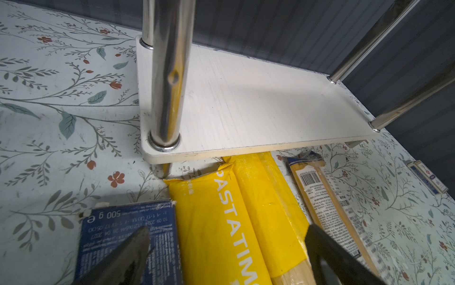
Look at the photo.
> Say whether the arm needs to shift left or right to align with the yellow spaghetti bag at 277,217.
right
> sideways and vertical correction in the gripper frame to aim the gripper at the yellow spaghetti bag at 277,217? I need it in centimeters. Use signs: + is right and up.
(6.1, -7.8)
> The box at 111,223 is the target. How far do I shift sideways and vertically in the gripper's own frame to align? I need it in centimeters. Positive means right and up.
(-9.5, -2.6)
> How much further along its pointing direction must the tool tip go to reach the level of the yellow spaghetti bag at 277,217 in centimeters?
7.4
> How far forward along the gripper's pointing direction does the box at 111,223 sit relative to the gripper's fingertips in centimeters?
2.6
